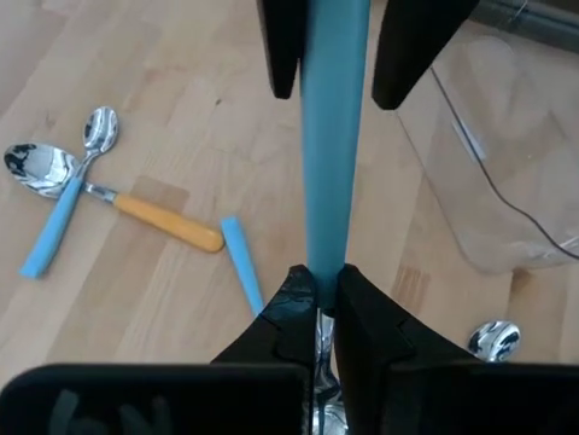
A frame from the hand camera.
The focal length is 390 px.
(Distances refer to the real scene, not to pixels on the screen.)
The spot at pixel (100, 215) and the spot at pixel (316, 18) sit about 12 inches from each other.
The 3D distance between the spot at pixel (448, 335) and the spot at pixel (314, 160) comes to 11 inches.
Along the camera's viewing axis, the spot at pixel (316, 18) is 3 inches out.
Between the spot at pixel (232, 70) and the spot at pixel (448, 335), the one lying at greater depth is the spot at pixel (232, 70).
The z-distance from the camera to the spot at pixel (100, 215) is 13 inches.
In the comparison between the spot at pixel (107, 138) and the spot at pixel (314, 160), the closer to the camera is the spot at pixel (314, 160).
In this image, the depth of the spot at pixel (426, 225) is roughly 13 inches.
